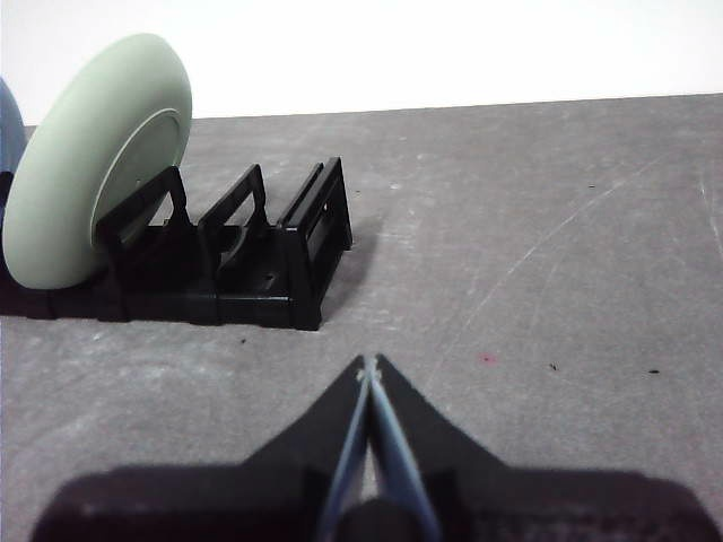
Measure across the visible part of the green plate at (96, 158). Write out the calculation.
Real size ≈ 17.7 cm
Edge pixels: (10, 272), (176, 55)
Size in pixels = √((176 − 10)² + (272 − 55)²) = 273 px
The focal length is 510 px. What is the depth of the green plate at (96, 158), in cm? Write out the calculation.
Depth = focal length × real size ÷ size in pixels = 510 × 17.7 ÷ 273 = 33.1 cm
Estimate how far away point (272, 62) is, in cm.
76.9
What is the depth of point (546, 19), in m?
0.677
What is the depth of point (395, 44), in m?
0.726
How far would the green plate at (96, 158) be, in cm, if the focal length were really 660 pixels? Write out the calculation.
Depth = focal length × real size ÷ size in pixels = 660 × 17.7 ÷ 273 = 42.8 cm
